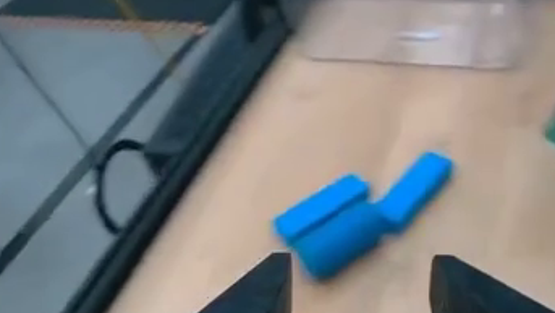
[request] depth of pixel x=337, y=81
(Unit: feet) Leave out the unit.
[reply] 1.7
[request] Pixel x=355, y=62 and pixel x=20, y=226: how much farther off is the second one? (Unit: feet) Leave out the unit.
[reply] 4.0
[request] Give me the depth of pixel x=115, y=179. (Unit: feet) Leave out the unit.
[reply] 5.3
[request] What's the distance to pixel x=54, y=135 from the camera position? (Unit: feet) Leave out the unit.
[reply] 7.0
[request] Estimate the distance between the camera and pixel x=368, y=281. (Unit: feet) Leave out the unit.
[reply] 1.2
[request] What's the range from the camera to pixel x=127, y=192? (Unit: feet) Leave out the unit.
[reply] 5.3
[request] So how far is pixel x=54, y=135 from pixel x=368, y=281? (Unit: feet) Leave out the unit.
[reply] 6.6
